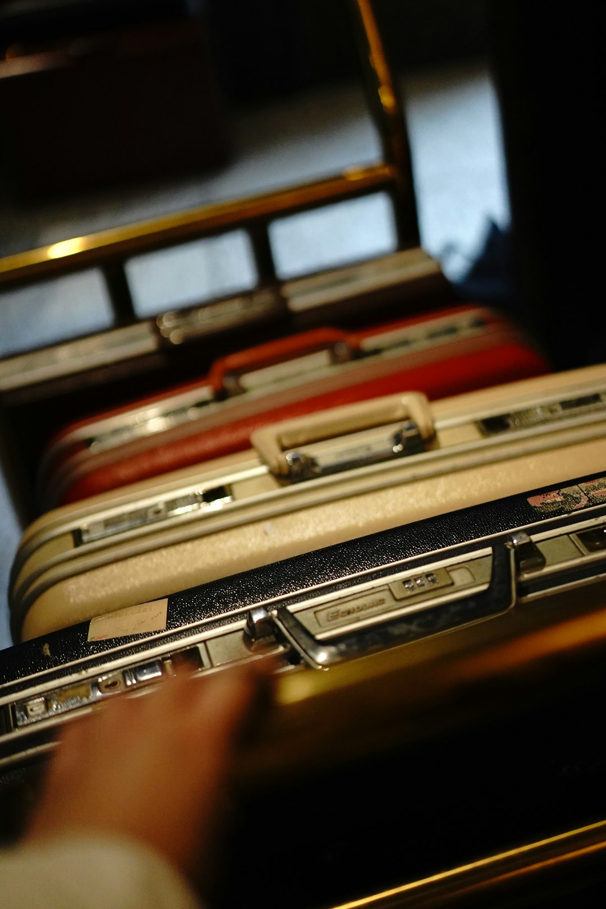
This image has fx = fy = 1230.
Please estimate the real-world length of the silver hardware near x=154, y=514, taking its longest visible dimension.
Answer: 11 cm
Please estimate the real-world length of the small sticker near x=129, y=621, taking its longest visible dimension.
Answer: 5 cm
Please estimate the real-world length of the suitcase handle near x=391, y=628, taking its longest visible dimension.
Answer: 15 cm
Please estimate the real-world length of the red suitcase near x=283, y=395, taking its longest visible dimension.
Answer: 39 cm
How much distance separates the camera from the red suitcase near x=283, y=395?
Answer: 96 cm
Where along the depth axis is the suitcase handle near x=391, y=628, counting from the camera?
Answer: 67 cm
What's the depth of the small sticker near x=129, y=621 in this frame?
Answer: 73 cm
